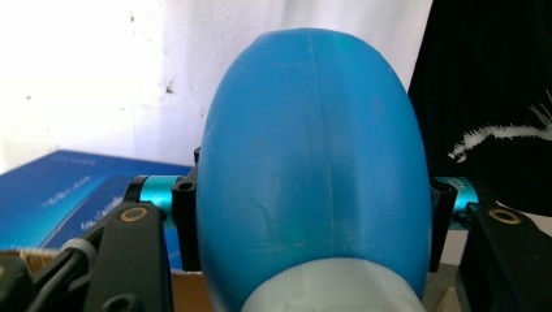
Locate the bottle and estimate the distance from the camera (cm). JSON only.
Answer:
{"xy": [313, 169], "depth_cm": 6.4}

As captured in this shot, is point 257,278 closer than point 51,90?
Yes

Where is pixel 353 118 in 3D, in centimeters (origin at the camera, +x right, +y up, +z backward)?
(1.8, 0.9, -6.7)

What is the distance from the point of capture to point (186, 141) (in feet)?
1.07

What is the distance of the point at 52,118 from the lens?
0.32 m

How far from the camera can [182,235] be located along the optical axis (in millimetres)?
83

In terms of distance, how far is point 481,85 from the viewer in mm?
354

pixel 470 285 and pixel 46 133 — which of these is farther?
pixel 46 133

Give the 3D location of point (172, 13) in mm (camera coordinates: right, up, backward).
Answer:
(-103, 142, -280)

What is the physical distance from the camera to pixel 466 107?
37.8 centimetres

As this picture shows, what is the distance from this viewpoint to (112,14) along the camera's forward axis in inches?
10.99

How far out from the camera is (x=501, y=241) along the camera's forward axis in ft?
0.21

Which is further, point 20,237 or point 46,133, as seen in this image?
point 46,133

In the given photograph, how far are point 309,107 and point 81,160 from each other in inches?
12.94

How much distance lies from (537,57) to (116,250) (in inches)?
16.41

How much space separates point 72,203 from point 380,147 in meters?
0.26

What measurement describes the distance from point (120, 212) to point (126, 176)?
0.801 ft

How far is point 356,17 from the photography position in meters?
0.28
